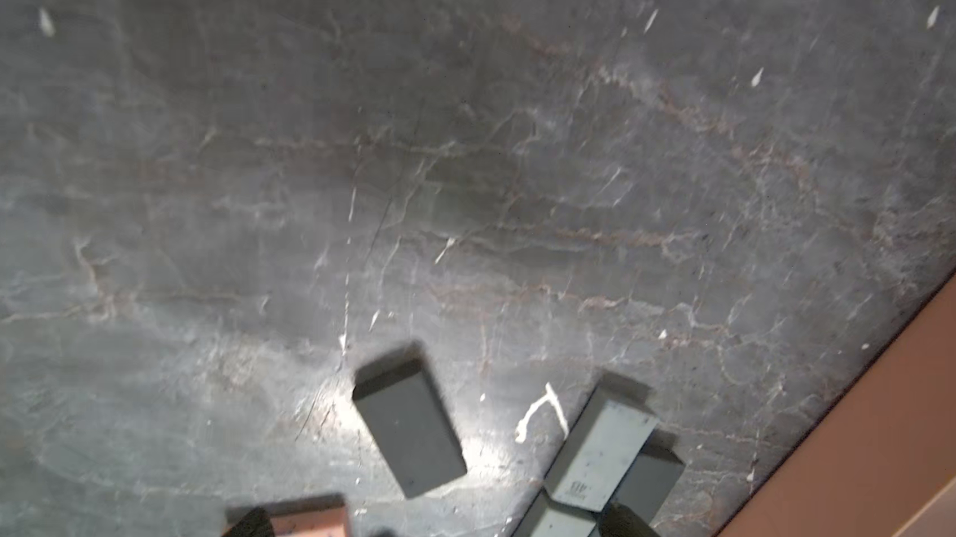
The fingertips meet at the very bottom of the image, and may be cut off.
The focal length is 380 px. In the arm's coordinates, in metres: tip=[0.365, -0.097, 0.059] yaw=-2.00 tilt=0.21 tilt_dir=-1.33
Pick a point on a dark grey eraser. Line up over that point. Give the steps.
Dark grey eraser: pixel (396, 400)
Spot straight below the gripper: (420, 441)
Error right in the image ≈ -0.008 m
Error up in the image ≈ 0.015 m
Image right, in the arm's axes = (cos(yaw), sin(yaw)) = (cos(-2.00), sin(-2.00)) = (-0.416, -0.909)
Image up, in the arm's axes = (-sin(yaw), cos(yaw)) = (0.909, -0.416)
Move = error right * image right + error up * image up = -0.008 * (-0.416, -0.909) + 0.015 * (0.909, -0.416) = (0.017, 0.001) m
New position = tip + move = (0.365, -0.097) + (0.017, 0.001) = (0.382, -0.096) m
Distance to move = sqrt(0.017^2 + 0.001^2) = 0.017 m
Lined up already (within 0.02 m)? 0.017 < 0.02, so yes
